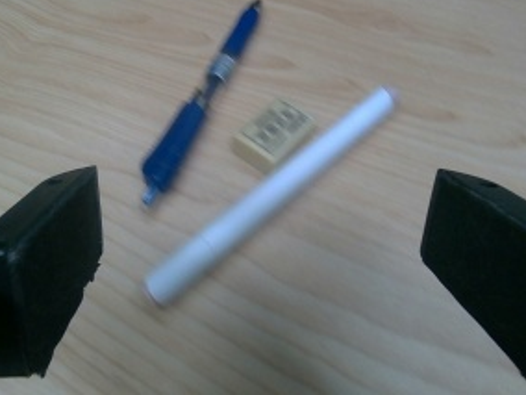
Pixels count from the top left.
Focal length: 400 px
To reach the blue pen at [163, 160], the small pale eraser at [278, 130] would have to move horizontally in the image, toward the left.
Vertical direction in the photo, the white pen at [200, 253] to the small pale eraser at [278, 130]: up.
Vertical direction in the photo, the white pen at [200, 253] to the blue pen at [163, 160]: up.
